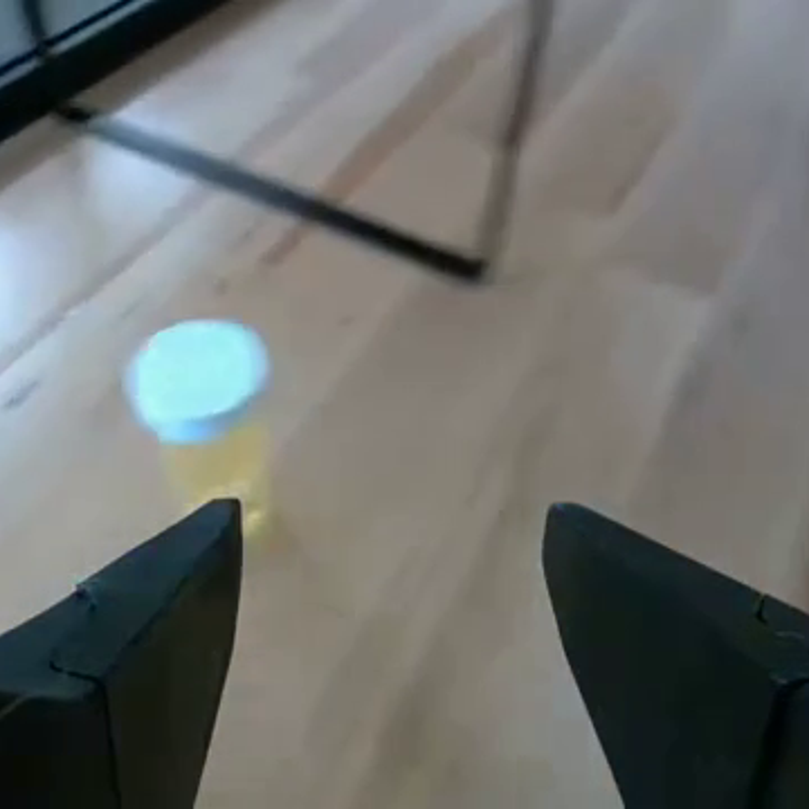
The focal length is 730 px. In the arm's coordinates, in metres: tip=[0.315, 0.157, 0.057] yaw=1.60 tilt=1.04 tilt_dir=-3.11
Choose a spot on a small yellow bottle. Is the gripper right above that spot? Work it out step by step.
Small yellow bottle: pixel (210, 423)
Going straight down, the gripper lands at: (388, 696)
Gap right in the picture ≈ -0.037 m
Gap up in the picture ≈ 0.038 m
Picture right, in the arm's axes = (cos(yaw), sin(yaw)) = (cos(1.60), sin(1.60)) = (-0.029, 1.000)
Picture up, in the arm's axes = (-sin(yaw), cos(yaw)) = (-1.000, -0.029)
Move = gap right · picture right + gap up · picture up = -0.037 · (-0.029, 1.000) + 0.038 · (-1.000, -0.029) = (-0.037, -0.038) m
Goal = tip + move = (0.315, 0.157) + (-0.037, -0.038) = (0.278, 0.119) m
Distance to move = √((-0.037)² + (-0.038)²) = 0.053 m
Lined up (within 0.02 m)? 0.053 ≥ 0.02, so no
